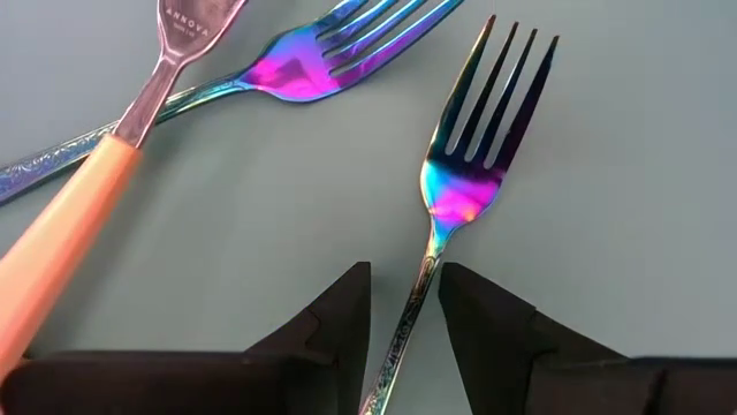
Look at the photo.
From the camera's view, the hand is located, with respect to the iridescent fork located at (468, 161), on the left.
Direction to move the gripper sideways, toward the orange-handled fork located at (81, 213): left.
